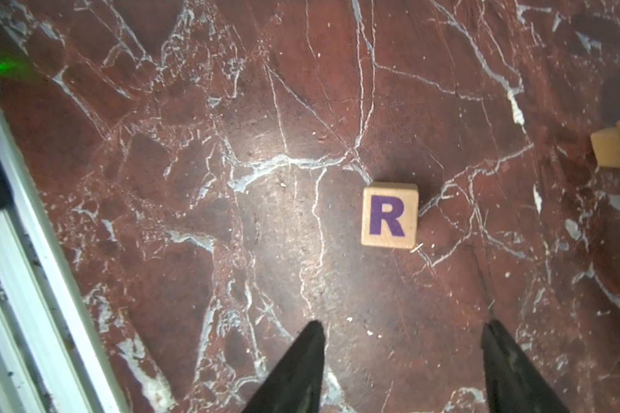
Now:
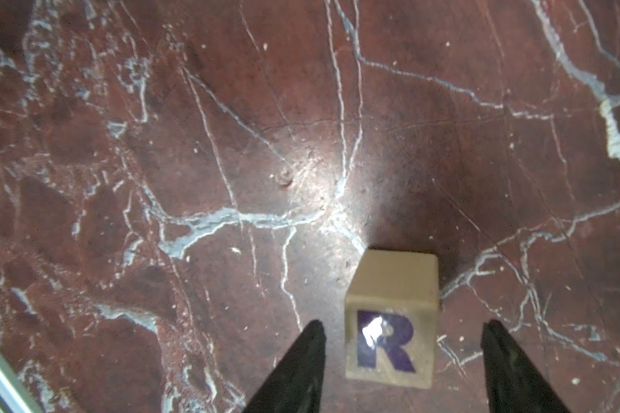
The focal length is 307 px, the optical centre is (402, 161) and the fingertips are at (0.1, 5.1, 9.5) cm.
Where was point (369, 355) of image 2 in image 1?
[377, 225]
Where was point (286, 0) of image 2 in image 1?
[334, 30]
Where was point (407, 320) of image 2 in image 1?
[400, 200]
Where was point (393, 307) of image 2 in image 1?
[393, 192]
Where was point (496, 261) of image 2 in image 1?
[453, 189]
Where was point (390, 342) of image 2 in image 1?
[389, 215]
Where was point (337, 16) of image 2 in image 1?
[362, 40]
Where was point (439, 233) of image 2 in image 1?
[418, 170]
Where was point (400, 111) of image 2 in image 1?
[396, 94]
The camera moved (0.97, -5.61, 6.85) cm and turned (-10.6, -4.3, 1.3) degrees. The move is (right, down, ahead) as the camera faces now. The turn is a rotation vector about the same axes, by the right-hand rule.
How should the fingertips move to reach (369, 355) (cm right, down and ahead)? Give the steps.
Match in image 1: (377, 225)
Lens distortion: small
Corrected for the turn = (377, 225) rotated by (10.6, 4.3, -1.3) degrees = (401, 167)
Disparity in y = 167 - 355 = -188 px
Pixels from centre = 167 - 161 = 6 px
Depth = (focal length * move down - pixels from centre * move ahead) / disparity = (307 * (-5.61) - 6 * 6.85) / (-188) = (-1722.27 - 41.1) / (-188) = -1763.37 / (-188) = 9.4 cm
Right of the camera: about -1.0 cm
Down from the camera: about 5.5 cm
From the fingertips = (right, down, depth) - fingertips = (-1.0, 5.5, 9.4) - (0.1, 5.1, 9.5) = (-1.1, 0.4, -0.1) cm
Between the fingers? yes
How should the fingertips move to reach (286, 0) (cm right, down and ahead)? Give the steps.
Match in image 1: (334, 30)
Lens distortion: small
Corrected for the turn = (334, 30) rotated by (10.6, 4.3, -1.3) degrees = (348, -40)
Disparity in x = 348 - 286 = 62 px
Pixels from centre = 348 - 402 = -54 px
Depth = (focal length * move right - pixels from centre * move ahead) / disparity = (307 * 0.97 - (-54) * 6.85) / 62 = (297.79 - (-369.9)) / 62 = 667.69 / 62 = 10.8 cm
Right of the camera: about -4.1 cm
Down from the camera: about -5.3 cm
From the fingertips = (right, down, depth) - fingertips = (-4.1, -5.3, 10.8) - (0.1, 5.1, 9.5) = (-4.2, -10.4, 1.3) cm
Between the fingers? no
